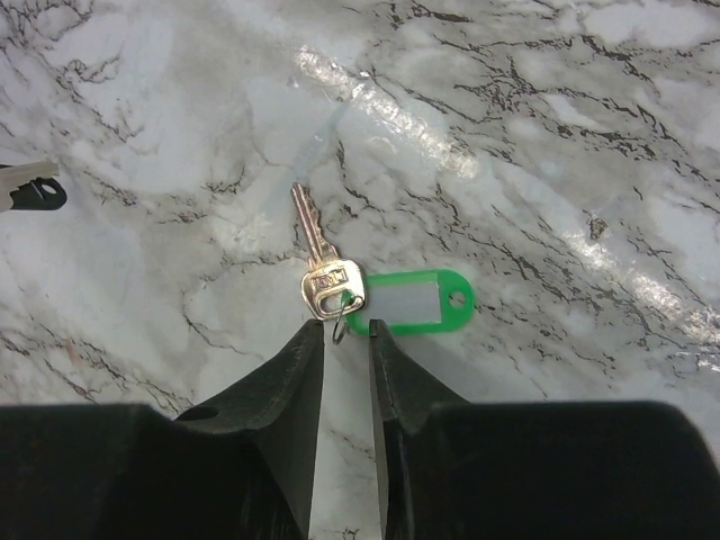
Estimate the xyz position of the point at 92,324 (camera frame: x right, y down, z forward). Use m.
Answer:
(-0.126, 0.024, 0.204)

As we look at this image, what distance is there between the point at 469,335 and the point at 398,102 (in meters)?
0.09

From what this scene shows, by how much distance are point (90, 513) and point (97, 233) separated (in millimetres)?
199

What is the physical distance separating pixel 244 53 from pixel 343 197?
0.227 ft

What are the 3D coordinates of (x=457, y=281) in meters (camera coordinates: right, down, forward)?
(0.033, 0.003, 0.156)

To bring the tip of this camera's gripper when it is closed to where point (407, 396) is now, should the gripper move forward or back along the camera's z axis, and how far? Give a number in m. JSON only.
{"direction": "back", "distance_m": 0.066}

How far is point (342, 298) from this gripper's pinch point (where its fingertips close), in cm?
2.0

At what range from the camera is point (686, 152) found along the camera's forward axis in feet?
0.44

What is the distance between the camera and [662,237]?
0.452 feet

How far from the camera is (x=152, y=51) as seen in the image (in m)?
0.18

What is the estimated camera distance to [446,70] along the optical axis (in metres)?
0.15

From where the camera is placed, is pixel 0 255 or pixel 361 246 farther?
pixel 0 255

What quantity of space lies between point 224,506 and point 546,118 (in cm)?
14.2

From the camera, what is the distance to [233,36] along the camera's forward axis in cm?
17.1

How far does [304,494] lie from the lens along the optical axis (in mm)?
102

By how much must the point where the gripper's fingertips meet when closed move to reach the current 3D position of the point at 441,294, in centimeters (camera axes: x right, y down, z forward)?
(3.4, -1.2, 0.9)

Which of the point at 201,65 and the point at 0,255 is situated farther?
the point at 0,255

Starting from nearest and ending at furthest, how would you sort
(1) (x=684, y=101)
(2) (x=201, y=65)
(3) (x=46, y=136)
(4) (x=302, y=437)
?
(4) (x=302, y=437)
(1) (x=684, y=101)
(2) (x=201, y=65)
(3) (x=46, y=136)

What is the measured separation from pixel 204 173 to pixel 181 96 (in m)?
0.03

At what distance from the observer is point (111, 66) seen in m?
0.19

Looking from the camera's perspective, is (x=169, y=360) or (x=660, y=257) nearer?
(x=660, y=257)

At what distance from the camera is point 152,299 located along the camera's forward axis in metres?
0.19

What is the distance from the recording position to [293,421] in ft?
0.29

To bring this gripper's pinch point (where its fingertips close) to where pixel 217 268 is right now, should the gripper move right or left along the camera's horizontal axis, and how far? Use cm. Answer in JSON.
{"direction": "left", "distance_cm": 5.4}

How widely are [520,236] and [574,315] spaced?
32 mm

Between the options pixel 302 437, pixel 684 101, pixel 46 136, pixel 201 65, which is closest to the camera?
pixel 302 437

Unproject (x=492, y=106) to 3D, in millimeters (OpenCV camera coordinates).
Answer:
(43, -56, 148)
